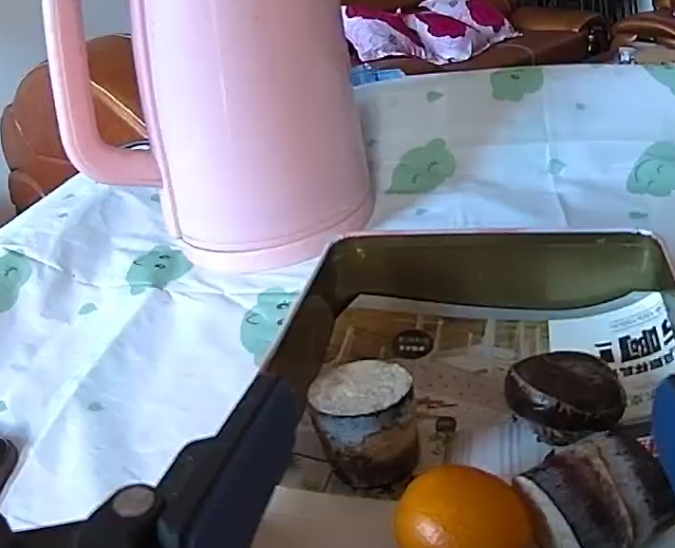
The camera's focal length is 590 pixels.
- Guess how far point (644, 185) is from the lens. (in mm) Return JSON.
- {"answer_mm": 360}
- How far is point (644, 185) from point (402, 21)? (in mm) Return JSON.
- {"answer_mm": 2428}
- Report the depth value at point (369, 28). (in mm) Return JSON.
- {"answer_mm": 2335}
